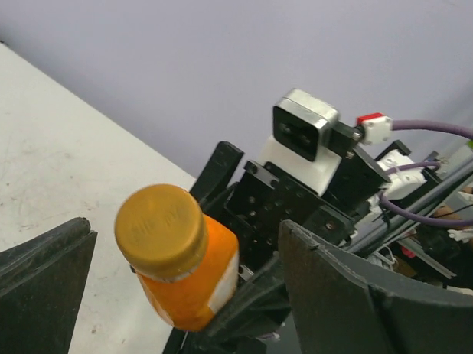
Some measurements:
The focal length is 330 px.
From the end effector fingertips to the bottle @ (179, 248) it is 24 millimeters.
